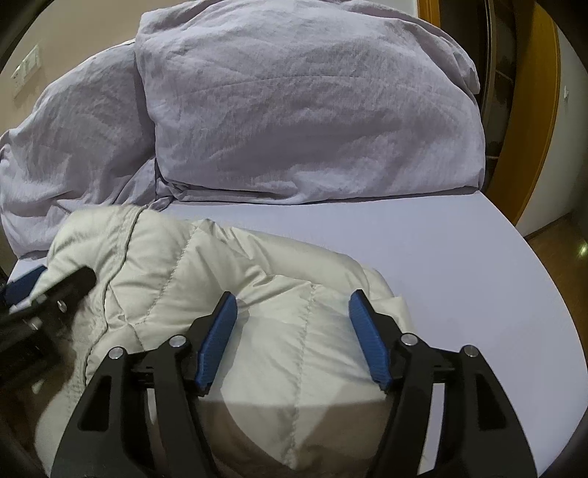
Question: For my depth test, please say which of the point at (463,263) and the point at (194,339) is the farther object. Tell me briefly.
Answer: It's the point at (463,263).

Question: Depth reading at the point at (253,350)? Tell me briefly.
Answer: Its depth is about 9.8 cm.

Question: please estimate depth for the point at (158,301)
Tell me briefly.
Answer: 9.7 cm or so.

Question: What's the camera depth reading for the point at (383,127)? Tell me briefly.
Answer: Roughly 23.7 cm.

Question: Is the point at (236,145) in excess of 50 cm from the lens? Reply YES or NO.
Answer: NO

